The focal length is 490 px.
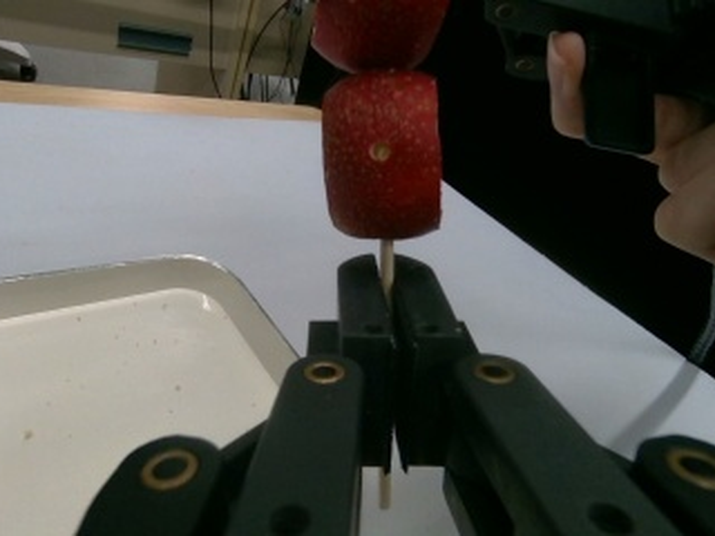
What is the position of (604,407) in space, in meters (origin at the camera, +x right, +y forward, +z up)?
(0.156, 0.315, -0.089)

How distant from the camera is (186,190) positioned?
34.5cm

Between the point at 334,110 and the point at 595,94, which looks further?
the point at 595,94

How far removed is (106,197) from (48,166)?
48 mm

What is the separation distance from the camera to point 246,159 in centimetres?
41.9

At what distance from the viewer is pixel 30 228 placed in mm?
258

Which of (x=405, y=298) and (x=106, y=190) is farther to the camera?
(x=106, y=190)

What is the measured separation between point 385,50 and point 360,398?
57mm

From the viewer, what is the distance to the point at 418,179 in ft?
0.262

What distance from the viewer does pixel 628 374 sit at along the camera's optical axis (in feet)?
1.170

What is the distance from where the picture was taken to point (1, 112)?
0.339m

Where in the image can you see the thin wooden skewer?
[387, 262]

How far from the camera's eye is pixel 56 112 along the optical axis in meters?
0.368

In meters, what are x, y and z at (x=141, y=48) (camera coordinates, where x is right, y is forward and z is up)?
(-0.619, 1.350, 0.631)

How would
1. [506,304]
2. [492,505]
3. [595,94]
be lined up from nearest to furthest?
[492,505], [595,94], [506,304]

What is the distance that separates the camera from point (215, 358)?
0.231 metres

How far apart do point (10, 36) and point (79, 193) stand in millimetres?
1257

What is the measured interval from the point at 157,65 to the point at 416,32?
191.6 centimetres
